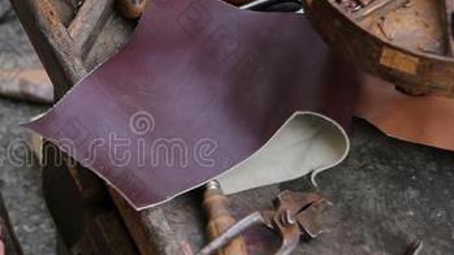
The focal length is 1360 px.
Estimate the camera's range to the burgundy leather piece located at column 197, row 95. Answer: It's roughly 143.1cm from the lens.
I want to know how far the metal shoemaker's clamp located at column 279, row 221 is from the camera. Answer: 134.7cm, roughly.
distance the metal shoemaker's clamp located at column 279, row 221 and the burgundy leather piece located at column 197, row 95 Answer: Close to 16.9cm.
